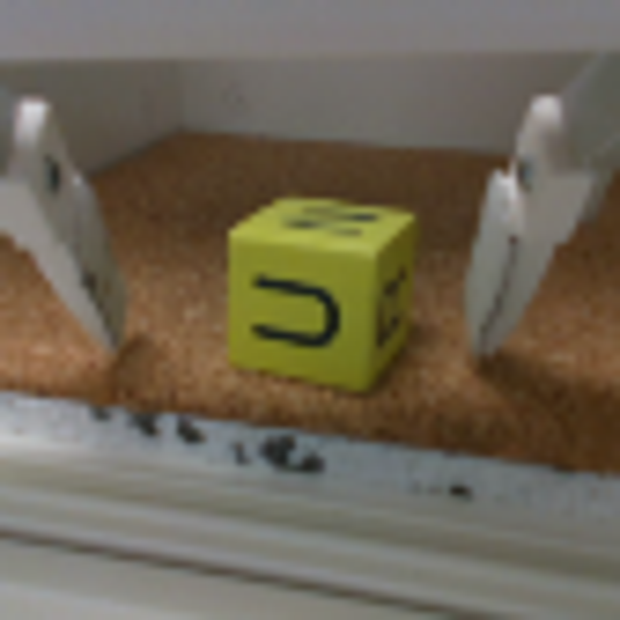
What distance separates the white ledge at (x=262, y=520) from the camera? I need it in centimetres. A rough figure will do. About 14 centimetres.
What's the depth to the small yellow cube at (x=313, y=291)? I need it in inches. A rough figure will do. About 6 inches.
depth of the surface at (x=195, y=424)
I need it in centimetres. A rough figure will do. About 16 centimetres.
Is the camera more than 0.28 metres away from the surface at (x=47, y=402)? Nope.
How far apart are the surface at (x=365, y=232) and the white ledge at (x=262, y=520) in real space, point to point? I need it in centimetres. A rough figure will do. About 6 centimetres.
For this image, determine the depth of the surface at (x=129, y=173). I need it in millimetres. About 339 millimetres.
